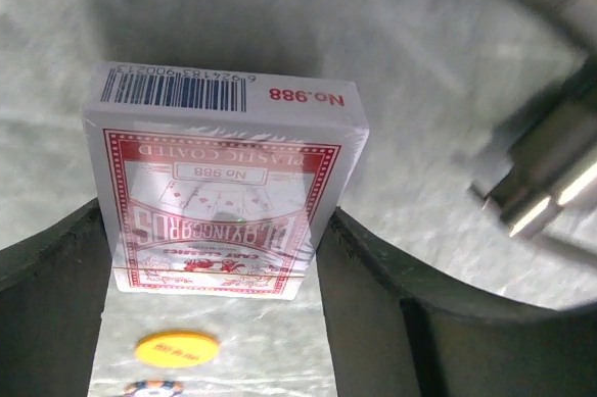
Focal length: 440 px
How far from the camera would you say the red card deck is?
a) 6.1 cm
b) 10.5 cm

b

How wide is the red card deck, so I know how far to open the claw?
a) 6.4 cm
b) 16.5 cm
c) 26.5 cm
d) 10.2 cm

a

